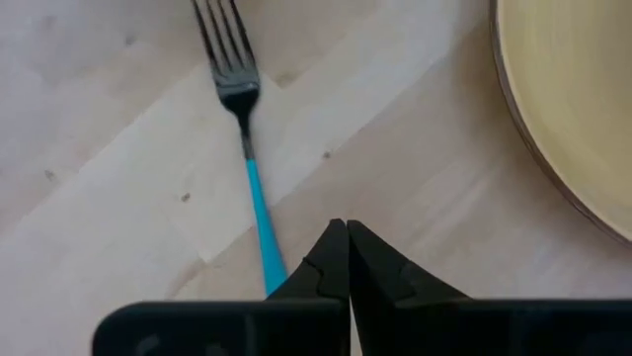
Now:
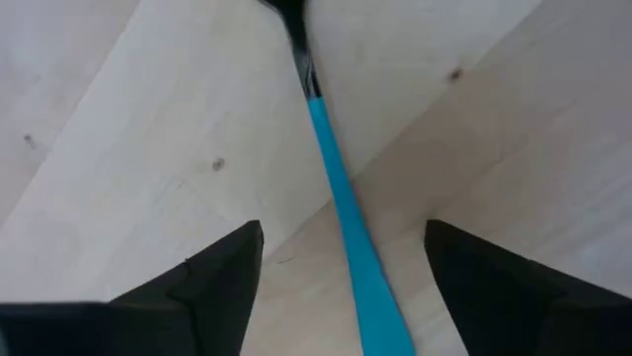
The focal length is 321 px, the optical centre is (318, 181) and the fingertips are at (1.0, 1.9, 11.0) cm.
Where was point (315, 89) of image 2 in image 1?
[251, 156]
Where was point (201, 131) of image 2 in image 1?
[178, 176]
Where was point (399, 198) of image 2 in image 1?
[296, 221]
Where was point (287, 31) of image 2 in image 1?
[239, 125]
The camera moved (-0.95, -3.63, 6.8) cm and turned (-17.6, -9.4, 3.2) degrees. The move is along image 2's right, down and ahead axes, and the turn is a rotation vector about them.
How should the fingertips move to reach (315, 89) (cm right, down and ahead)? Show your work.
In image 1: (251, 156)
Lens distortion: small
With the camera's turn undone = (251, 156) rotated by (17.6, 9.4, -3.2) degrees = (298, 55)
Disparity in y = 55 - 89 = -34 px
Pixels from centre = 55 - 181 = -126 px
Depth = (focal length * move down - pixels from centre * move ahead) / disparity = (321 * (-3.63) - (-126) * 6.8) / (-34) = (-1165.23 - (-856.8)) / (-34) = -308.43 / (-34) = 9.1 cm
Right of the camera = (x - centre x) * depth / focal length = (315 - 318) * 9.1 / 321 = -0.1 cm
Down from the camera = (y - centre y) * depth / focal length = (89 - 181) * 9.1 / 321 = -2.6 cm
From the fingertips = (right, down, depth) - fingertips = (-0.1, -2.6, 9.1) - (1.0, 1.9, 11.0) = (-1.1, -4.5, -1.9) cm
Between the fingers? no
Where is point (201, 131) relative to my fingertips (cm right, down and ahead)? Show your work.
In image 1: (178, 176)
Lens distortion: small
With the camera's turn undone = (178, 176) rotated by (17.6, 9.4, -3.2) degrees = (229, 83)
Disparity in y = 83 - 131 = -48 px
Pixels from centre = 83 - 181 = -98 px
Depth = (focal length * move down - pixels from centre * move ahead) / disparity = (321 * (-3.63) - (-98) * 6.8) / (-48) = (-1165.23 - (-666.4)) / (-48) = -498.83 / (-48) = 10.4 cm
Right of the camera = (x - centre x) * depth / focal length = (201 - 318) * 10.4 / 321 = -3.8 cm
Down from the camera = (y - centre y) * depth / focal length = (131 - 181) * 10.4 / 321 = -1.6 cm
From the fingertips = (right, down, depth) - fingertips = (-3.8, -1.6, 10.4) - (1.0, 1.9, 11.0) = (-4.8, -3.5, -0.6) cm
Between the fingers? no
